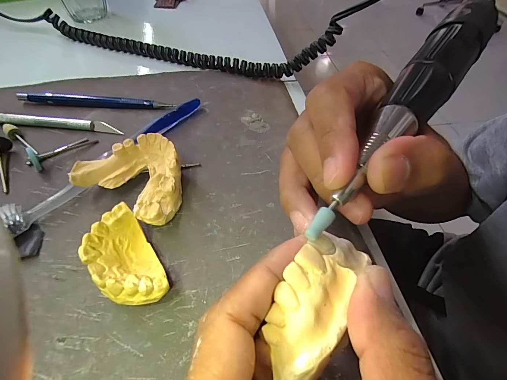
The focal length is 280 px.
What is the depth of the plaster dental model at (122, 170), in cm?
18.7
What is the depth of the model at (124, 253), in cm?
15.1
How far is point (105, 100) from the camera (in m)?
0.248
